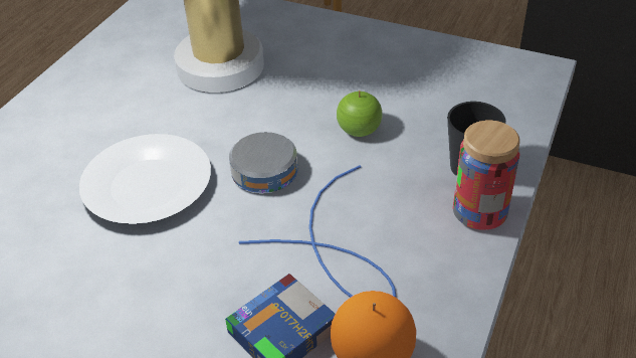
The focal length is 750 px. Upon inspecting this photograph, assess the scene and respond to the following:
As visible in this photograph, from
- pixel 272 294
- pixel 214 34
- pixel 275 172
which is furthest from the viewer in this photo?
pixel 214 34

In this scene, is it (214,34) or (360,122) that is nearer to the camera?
(360,122)

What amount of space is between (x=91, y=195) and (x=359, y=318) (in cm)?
39.8

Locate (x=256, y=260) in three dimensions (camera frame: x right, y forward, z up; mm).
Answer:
(-70, 861, -93)

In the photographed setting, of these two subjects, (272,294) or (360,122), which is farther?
(360,122)

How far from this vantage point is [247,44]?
3.667 ft

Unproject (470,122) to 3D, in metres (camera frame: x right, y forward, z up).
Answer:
(0.193, 0.947, 0.072)

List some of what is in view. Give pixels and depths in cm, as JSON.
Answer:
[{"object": "plate", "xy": [145, 178], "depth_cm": 96.0}, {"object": "jar", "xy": [486, 174], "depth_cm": 81.6}, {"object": "can", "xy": [263, 162], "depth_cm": 92.9}]

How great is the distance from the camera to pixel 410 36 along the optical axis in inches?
46.59

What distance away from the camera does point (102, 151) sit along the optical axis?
980 millimetres

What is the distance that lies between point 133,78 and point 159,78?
0.039 metres

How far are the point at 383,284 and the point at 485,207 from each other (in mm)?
146

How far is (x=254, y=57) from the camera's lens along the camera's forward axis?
3.585ft

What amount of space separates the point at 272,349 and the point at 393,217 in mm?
240

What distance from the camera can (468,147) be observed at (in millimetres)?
814

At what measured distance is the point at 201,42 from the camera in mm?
1065

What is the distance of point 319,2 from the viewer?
9.463ft

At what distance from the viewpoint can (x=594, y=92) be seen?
201.3 centimetres
